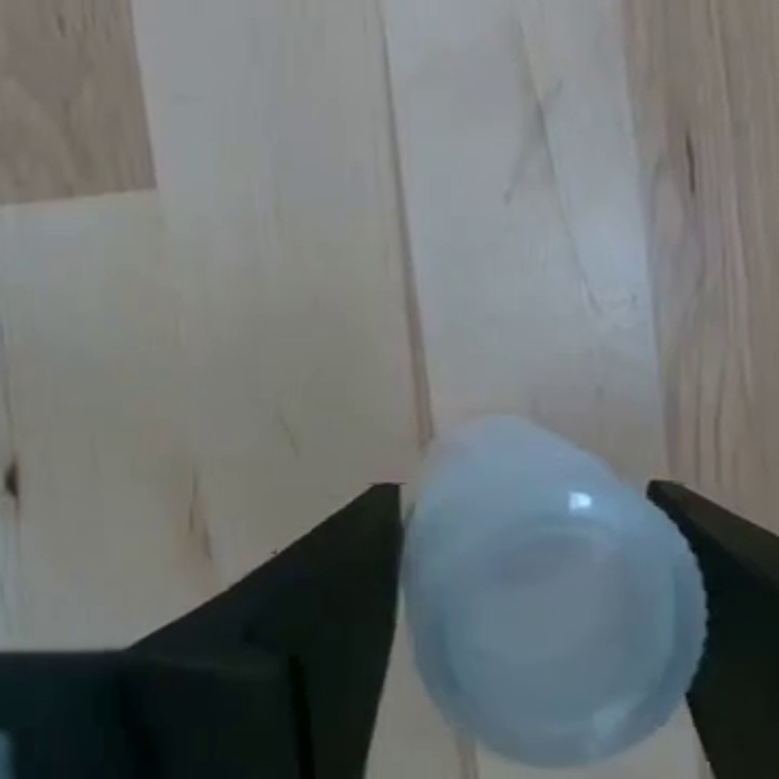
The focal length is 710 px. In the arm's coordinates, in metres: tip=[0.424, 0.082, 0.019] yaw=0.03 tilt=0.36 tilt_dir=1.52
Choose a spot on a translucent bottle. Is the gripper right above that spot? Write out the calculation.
Translucent bottle: pixel (492, 520)
Spot straight below the gripper: (524, 512)
Error right in the picture ≈ -0.008 m
Error up in the picture ≈ 0.004 m
Picture right, in the arm's axes = (cos(yaw), sin(yaw)) = (cos(0.03), sin(0.03)) = (1.000, 0.030)
Picture up, in the arm's axes = (-sin(yaw), cos(yaw)) = (-0.030, 1.000)
Move = error right * picture right + error up * picture up = -0.008 * (1.000, 0.030) + 0.004 * (-0.030, 1.000) = (-0.008, 0.004) m
Goal = tip + move = (0.424, 0.082) + (-0.008, 0.004) = (0.416, 0.086) m
Length of the move = sqrt((-0.008)^2 + 0.004^2) = 0.009 m
Lined up (within 0.02 m)? 0.009 < 0.02, so yes
